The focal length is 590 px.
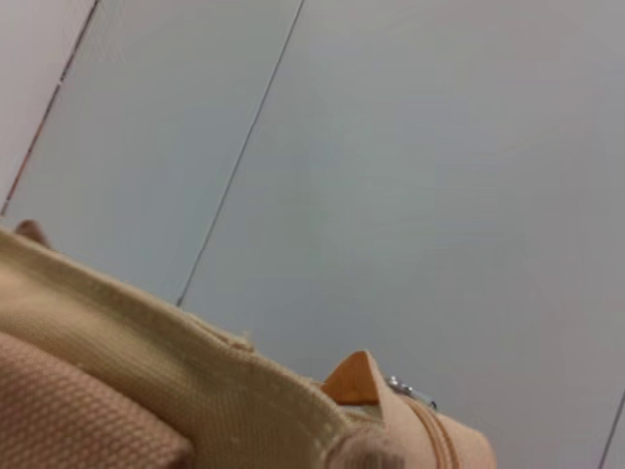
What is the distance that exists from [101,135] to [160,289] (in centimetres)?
26.1

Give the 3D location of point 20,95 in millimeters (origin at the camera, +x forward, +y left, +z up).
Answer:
(812, 405, 191)

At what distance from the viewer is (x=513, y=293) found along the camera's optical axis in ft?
1.40

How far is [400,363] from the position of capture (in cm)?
45.9

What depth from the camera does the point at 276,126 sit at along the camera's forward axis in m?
0.59

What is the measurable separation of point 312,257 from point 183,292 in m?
0.16

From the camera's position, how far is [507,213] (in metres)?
0.44

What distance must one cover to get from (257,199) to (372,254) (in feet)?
0.48

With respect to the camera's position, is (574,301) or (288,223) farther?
(288,223)

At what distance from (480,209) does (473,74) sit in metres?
0.12

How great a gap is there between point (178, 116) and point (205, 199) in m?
0.13

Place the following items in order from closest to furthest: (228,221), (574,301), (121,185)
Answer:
(574,301) < (228,221) < (121,185)

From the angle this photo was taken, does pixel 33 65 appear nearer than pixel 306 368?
No

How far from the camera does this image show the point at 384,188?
0.51 m

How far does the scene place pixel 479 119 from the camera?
0.47m

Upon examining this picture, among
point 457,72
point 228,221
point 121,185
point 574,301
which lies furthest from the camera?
point 121,185

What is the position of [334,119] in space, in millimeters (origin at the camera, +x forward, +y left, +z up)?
(555, -14, 109)

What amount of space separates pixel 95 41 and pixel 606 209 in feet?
2.33

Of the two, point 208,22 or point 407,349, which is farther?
point 208,22

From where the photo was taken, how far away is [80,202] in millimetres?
757

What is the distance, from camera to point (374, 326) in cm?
47.8

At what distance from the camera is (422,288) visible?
18.28 inches

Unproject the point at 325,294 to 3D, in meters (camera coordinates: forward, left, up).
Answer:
(0.511, -0.006, -0.051)
